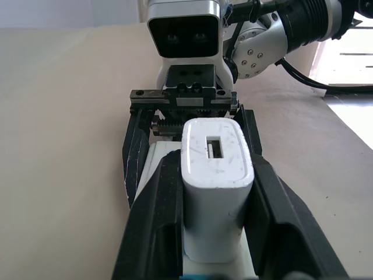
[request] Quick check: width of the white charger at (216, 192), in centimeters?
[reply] 2.0 cm.
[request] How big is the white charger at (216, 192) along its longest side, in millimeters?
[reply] 55 mm.
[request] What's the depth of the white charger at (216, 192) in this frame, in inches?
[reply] 2.6 in.
